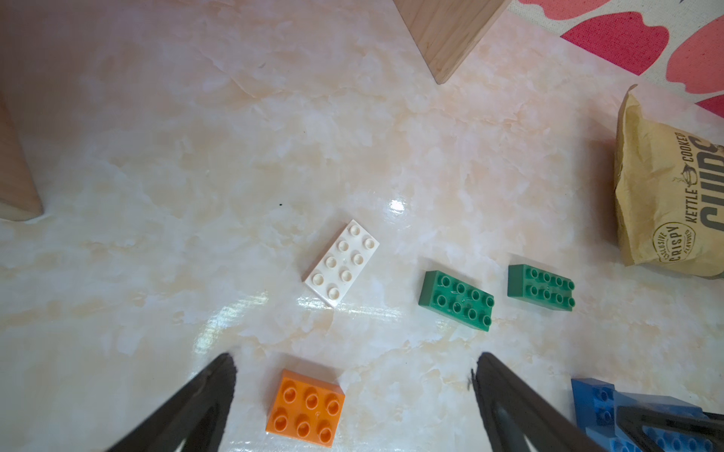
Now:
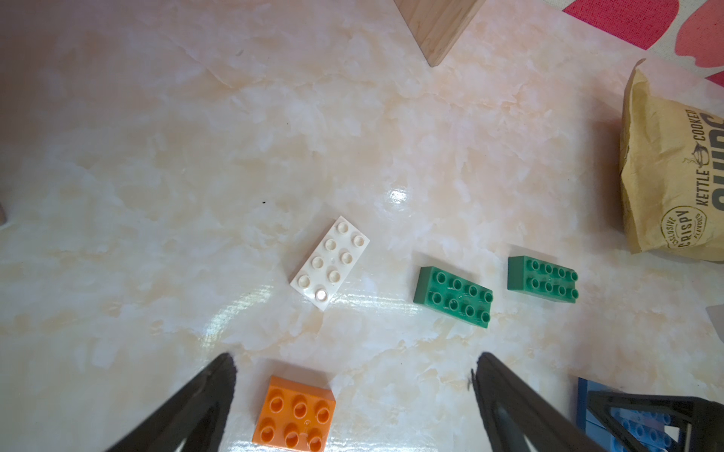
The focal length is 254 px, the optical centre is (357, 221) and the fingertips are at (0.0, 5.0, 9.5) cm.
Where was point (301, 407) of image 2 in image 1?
[313, 399]
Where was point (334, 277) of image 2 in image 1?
[346, 277]
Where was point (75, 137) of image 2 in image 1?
[110, 137]
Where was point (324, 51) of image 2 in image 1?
[340, 66]
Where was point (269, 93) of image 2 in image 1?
[288, 103]
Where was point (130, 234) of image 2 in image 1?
[156, 230]
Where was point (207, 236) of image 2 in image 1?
[227, 234]
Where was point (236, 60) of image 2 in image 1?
[258, 72]
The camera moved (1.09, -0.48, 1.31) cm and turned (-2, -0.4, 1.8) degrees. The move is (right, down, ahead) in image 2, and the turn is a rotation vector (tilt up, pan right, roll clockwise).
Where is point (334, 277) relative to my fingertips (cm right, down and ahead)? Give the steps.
In image 1: (346, 277)
Lens distortion: small
With the camera's turn undone = (346, 277) rotated by (2, 0.4, -1.8) degrees = (349, 268)
Shift in x = 349 − 334 = 15 px
Pixels from centre = 349 − 357 = -8 px
Depth = (focal length × move right − pixels from centre × move ahead) / shift = (254 × 1.09 − (-8) × 1.31) / 15 = (276.86 − (-10.48)) / 15 = 287.34 / 15 = 19.2 cm
Right of the camera ≈ -1.8 cm
Down from the camera ≈ 4.0 cm
From the fingertips = (right, down, depth) − fingertips = (-1.8, 4.0, 19.2) − (0.0, 5.0, 9.5) = (-1.8, -1.0, 9.7) cm
Would closing now pinch that exact spot? no
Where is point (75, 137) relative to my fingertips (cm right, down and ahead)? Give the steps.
In image 1: (110, 137)
Lens distortion: small
With the camera's turn undone = (110, 137) rotated by (2, 0.4, -1.8) degrees = (108, 136)
Shift in x = 108 − 75 = 33 px
Pixels from centre = 108 − 357 = -249 px
Depth = (focal length × move right − pixels from centre × move ahead) / shift = (254 × 1.09 − (-249) × 1.31) / 33 = (276.86 − (-326.19)) / 33 = 603.05 / 33 = 18.3 cm
Right of the camera ≈ -20.4 cm
Down from the camera ≈ -5.7 cm
From the fingertips = (right, down, depth) − fingertips = (-20.4, -5.7, 18.3) − (0.0, 5.0, 9.5) = (-20.4, -10.7, 8.8) cm
Would closing now pinch that exact spot? no
